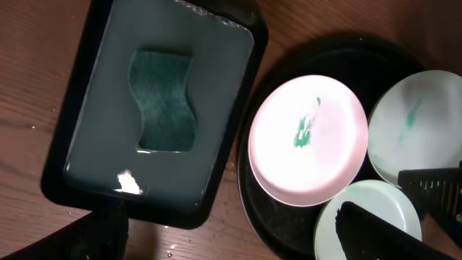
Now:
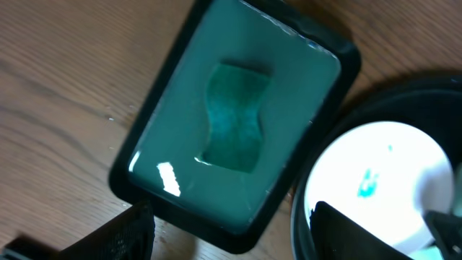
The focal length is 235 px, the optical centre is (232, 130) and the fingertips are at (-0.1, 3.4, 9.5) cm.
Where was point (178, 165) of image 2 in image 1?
[118, 159]
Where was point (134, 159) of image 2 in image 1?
[69, 163]
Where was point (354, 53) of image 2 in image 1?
[260, 23]
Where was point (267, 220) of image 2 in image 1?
[214, 192]
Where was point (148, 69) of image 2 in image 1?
[63, 68]
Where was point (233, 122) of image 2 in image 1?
[163, 106]
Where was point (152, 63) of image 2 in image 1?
[66, 62]
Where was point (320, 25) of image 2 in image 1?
[227, 2]
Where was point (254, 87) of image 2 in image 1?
[176, 69]
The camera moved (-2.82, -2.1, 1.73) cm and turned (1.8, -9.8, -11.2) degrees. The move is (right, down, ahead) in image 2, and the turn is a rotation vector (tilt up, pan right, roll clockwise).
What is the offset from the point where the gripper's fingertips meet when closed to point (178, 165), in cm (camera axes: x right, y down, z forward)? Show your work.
Match in image 1: (118, 159)
Lens distortion: small
Without the rotation = (118, 159) rotated by (-1.8, 9.8, 11.2) degrees = (160, 147)
Disparity in x = 160 - 178 = -18 px
Pixels from centre = 160 - 232 = -72 px
Depth = (focal length × move right - pixels from centre × move ahead) / disparity = (235 × (-2.82) - (-72) × 1.73) / (-18) = (-662.7 - (-124.56)) / (-18) = -538.14 / (-18) = 29.9 cm
Right of the camera = (x - centre x) × depth / focal length = (178 - 232) × 29.9 / 235 = -6.9 cm
Down from the camera = (y - centre y) × depth / focal length = (165 - 130) × 29.9 / 235 = 4.5 cm
Offset = (right, down, depth) - fingertips = (-6.9, 4.5, 29.9) - (-0.1, 3.4, 9.5) = (-6.8, 1.1, 20.4) cm
If I closed now, would that point be between the fingertips? no
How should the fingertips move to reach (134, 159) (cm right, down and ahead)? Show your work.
Match in image 1: (69, 163)
Lens distortion: small
Without the rotation = (69, 163) rotated by (-1.8, 9.8, 11.2) degrees = (119, 141)
Disparity in y = 141 - 159 = -18 px
Pixels from centre = 141 - 130 = 11 px
Depth = (focal length × move down - pixels from centre × move ahead) / disparity = (235 × (-2.1) - 11 × 1.73) / (-18) = (-493.5 - 19.03) / (-18) = -512.53 / (-18) = 28.5 cm
Right of the camera = (x - centre x) × depth / focal length = (134 - 232) × 28.5 / 235 = -11.9 cm
Down from the camera = (y - centre y) × depth / focal length = (159 - 130) × 28.5 / 235 = 3.5 cm
Offset = (right, down, depth) - fingertips = (-11.9, 3.5, 28.5) - (-0.1, 3.4, 9.5) = (-11.8, 0.1, 19.0) cm
If I closed now, would that point be between the fingertips? no
